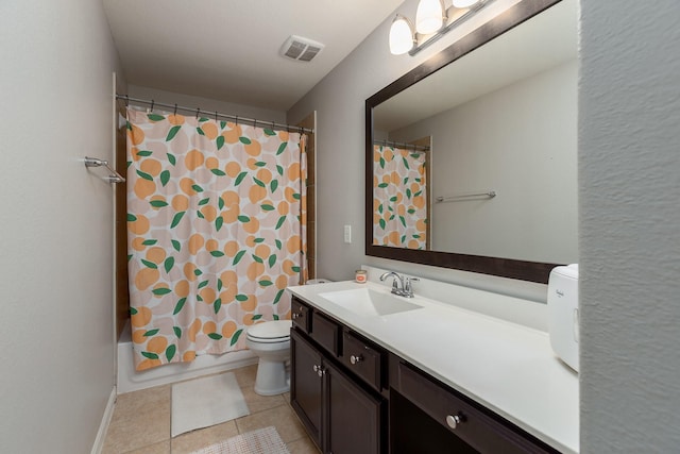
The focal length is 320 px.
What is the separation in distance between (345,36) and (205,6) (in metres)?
0.86

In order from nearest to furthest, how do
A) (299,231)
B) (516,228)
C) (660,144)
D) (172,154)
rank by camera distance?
1. (660,144)
2. (516,228)
3. (172,154)
4. (299,231)

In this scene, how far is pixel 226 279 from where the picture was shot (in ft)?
8.39

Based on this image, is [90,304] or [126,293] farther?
[126,293]

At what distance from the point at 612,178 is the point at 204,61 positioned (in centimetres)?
276

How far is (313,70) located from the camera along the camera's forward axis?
2.57m

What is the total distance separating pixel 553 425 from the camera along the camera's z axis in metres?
0.62

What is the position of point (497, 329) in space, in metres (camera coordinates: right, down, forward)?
(0.58, 0.37, 1.16)

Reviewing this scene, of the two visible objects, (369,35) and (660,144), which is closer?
(660,144)

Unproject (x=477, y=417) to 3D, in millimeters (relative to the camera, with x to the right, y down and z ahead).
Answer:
(323, 446, 747)

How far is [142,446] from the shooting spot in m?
1.70

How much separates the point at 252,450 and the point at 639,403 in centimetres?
183

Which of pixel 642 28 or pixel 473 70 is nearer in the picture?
pixel 642 28

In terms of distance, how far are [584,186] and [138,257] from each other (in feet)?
8.47

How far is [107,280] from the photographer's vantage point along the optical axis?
6.40ft

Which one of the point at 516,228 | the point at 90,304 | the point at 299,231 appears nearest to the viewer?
the point at 516,228

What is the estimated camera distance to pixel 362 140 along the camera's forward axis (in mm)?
2170

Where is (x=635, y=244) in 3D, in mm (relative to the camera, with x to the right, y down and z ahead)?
(271, 16, 292)

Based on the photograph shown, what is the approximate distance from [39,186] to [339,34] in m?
1.85

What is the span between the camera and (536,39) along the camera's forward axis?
3.84ft

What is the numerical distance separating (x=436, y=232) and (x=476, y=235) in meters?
0.23

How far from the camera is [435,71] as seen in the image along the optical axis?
1.57 metres

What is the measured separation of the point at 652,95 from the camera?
28cm
